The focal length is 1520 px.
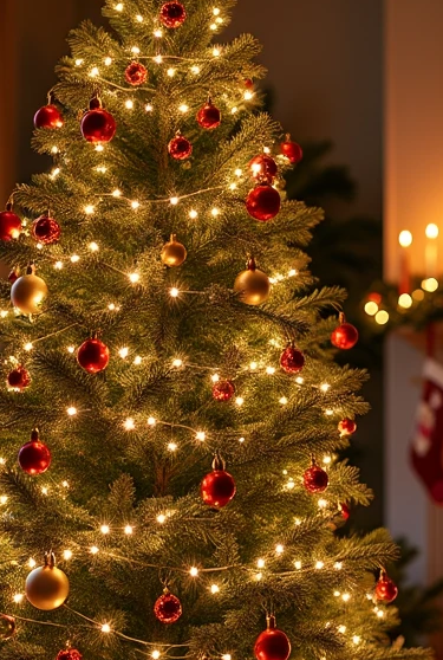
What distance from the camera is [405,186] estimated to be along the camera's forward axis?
5194mm

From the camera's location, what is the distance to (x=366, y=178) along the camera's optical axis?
225 inches

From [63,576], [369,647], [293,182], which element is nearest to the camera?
[63,576]

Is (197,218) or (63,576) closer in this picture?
(63,576)

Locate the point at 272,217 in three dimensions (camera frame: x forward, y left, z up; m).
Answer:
(3.04, -0.10, 0.22)

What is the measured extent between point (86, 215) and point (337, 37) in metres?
2.89

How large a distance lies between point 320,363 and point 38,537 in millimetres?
740

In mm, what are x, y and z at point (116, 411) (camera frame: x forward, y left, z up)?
(3026, 209, -161)

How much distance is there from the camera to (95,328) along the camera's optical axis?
304cm

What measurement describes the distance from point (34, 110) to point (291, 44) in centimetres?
102

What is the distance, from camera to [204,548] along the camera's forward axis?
308 centimetres

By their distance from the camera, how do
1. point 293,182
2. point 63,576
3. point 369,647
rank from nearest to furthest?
point 63,576
point 369,647
point 293,182

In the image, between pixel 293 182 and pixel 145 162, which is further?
pixel 293 182

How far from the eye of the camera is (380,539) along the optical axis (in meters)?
3.24

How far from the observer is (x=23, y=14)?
19.5 feet

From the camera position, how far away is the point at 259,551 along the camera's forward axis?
121 inches

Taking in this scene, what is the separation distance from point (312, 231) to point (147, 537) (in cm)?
283

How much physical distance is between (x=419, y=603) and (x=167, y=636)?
1849 millimetres

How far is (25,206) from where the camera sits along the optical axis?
317cm

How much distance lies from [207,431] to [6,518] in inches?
17.2

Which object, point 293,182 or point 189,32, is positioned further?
point 293,182

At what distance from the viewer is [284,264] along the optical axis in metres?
3.23

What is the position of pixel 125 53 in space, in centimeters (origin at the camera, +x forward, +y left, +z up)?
(323, 20, 58)
